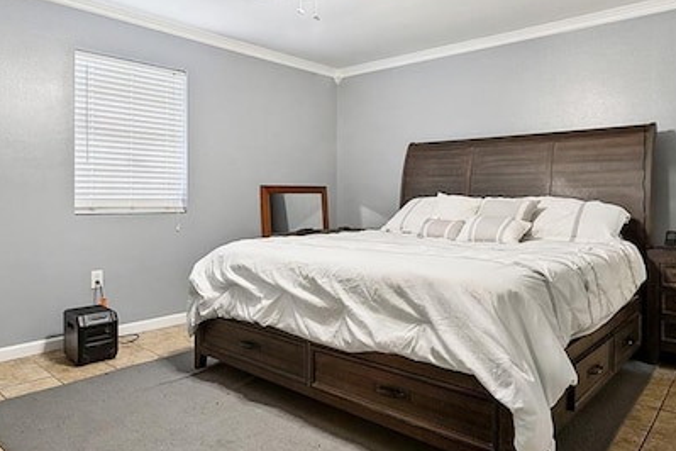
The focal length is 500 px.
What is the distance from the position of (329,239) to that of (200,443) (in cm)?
143

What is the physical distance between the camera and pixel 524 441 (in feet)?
5.70

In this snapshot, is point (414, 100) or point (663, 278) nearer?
point (663, 278)

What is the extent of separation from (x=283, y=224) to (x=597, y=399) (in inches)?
122

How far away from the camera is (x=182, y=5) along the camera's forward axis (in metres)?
3.65

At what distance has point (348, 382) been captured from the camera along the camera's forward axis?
7.76ft

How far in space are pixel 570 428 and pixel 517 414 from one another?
0.89 meters

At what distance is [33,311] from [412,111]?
3678 millimetres

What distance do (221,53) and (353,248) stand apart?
264 cm

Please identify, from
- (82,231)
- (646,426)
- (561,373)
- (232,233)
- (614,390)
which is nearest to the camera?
(561,373)

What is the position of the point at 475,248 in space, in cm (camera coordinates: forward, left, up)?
(295, -81, -13)

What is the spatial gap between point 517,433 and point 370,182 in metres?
3.79

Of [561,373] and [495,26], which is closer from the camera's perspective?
[561,373]

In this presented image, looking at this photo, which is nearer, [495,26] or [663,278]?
[663,278]

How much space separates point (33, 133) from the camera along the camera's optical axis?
133 inches

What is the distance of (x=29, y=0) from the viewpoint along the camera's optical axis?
10.8ft

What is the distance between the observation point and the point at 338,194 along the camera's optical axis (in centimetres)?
563

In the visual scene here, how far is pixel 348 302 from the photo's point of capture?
2.30m

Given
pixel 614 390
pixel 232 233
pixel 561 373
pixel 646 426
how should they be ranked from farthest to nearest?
pixel 232 233, pixel 614 390, pixel 646 426, pixel 561 373

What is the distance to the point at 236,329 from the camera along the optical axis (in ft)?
9.60

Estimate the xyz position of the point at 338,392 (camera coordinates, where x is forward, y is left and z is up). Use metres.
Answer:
(2.41, 0.00, -0.80)

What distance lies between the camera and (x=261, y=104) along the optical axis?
4.79m

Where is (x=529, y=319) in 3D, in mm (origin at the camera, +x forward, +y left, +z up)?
(1893, -723, -352)
